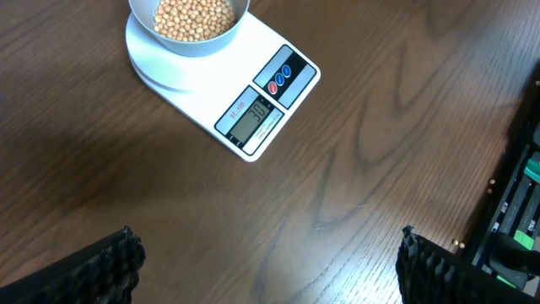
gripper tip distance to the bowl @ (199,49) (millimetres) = 240
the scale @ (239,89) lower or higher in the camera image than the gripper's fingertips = higher
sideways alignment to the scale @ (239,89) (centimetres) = 3.8 left
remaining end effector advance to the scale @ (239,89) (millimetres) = 251
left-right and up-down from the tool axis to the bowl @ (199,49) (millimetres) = 73 left, 44 up
